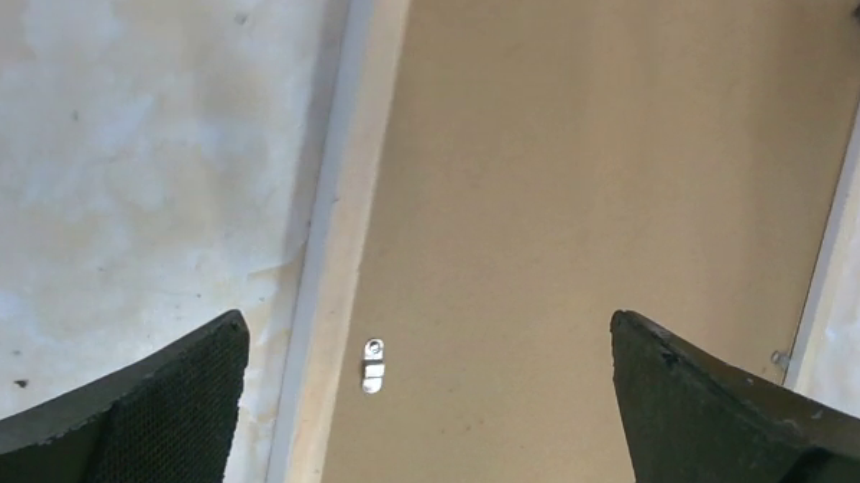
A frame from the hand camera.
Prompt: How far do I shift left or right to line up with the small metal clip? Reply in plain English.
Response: For the small metal clip: 0.025 meters to the left.

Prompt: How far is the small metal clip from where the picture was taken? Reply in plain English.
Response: Estimated at 0.266 meters.

